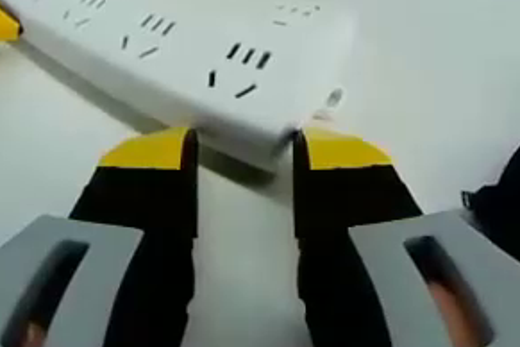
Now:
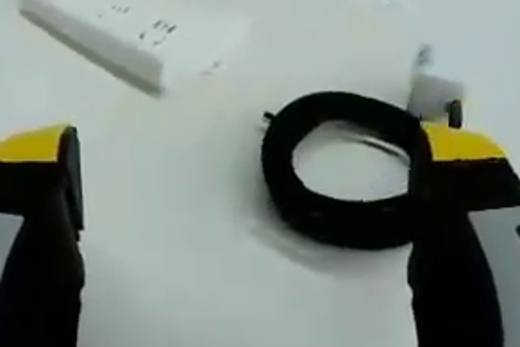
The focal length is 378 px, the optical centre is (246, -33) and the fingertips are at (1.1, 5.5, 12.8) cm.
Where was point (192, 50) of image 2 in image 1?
[297, 89]
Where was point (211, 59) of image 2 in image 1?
[326, 92]
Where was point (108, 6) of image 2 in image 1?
[135, 22]
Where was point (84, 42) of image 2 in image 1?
[119, 94]
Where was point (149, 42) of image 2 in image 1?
[228, 89]
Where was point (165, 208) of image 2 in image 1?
out of view
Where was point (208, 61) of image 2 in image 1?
[322, 97]
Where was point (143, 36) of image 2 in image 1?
[215, 78]
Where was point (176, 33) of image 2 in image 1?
[271, 65]
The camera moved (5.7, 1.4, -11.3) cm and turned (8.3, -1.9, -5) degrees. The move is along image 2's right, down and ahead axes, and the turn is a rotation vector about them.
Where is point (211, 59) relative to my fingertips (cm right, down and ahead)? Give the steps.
Same point in image 1: (326, 92)
Lens distortion: small
With the camera's turn undone = (326, 92) rotated by (-8.3, 1.9, 5) degrees = (330, 165)
Shift in x = 330 - 211 = 119 px
Pixels from centre = 330 - 246 = 84 px
Depth = (focal length * move right - pixels from centre * move ahead) / shift = (378 * 5.7 - 84 * (-11.3)) / 119 = (2154.6 - (-949.2)) / 119 = 3103.8 / 119 = 26.1 cm
Right of the camera = (x - centre x) * depth / focal length = (211 - 246) * 26.1 / 378 = -2.4 cm
Down from the camera = (y - centre y) * depth / focal length = (59 - (-33)) * 26.1 / 378 = 6.4 cm
From the fingertips = (right, down, depth) - fingertips = (-2.4, 6.4, 26.1) - (1.1, 5.5, 12.8) = (-3.5, 0.9, 13.3) cm
Between the fingers? no
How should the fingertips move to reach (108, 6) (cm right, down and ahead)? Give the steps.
Same point in image 1: (135, 22)
Lens distortion: small
With the camera's turn undone = (135, 22) rotated by (-8.3, 1.9, 5) degrees = (138, 69)
Shift in y = 69 - 6 = 63 px
Pixels from centre = 69 - (-33) = 102 px
Depth = (focal length * move down - pixels from centre * move ahead) / shift = (378 * 1.4 - 102 * (-11.3)) / 63 = (529.2 - (-1152.6)) / 63 = 1681.8 / 63 = 26.7 cm
Right of the camera ~ -10.2 cm
Down from the camera ~ 2.9 cm
From the fingertips = (right, down, depth) - fingertips = (-10.2, 2.9, 26.7) - (1.1, 5.5, 12.8) = (-11.3, -2.6, 13.9) cm
Between the fingers? no
